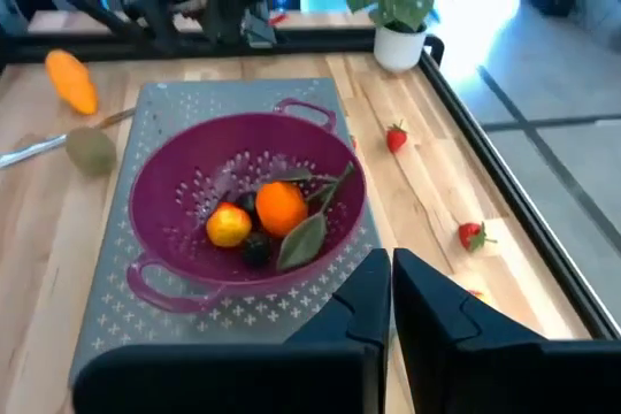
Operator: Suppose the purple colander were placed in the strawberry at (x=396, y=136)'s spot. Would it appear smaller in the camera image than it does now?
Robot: yes
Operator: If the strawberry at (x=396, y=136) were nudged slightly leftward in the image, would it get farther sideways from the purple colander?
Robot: no
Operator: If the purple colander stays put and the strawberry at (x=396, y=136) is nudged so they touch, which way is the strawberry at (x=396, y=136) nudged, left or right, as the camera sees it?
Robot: left
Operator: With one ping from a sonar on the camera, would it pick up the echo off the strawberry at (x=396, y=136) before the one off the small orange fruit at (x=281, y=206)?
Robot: no
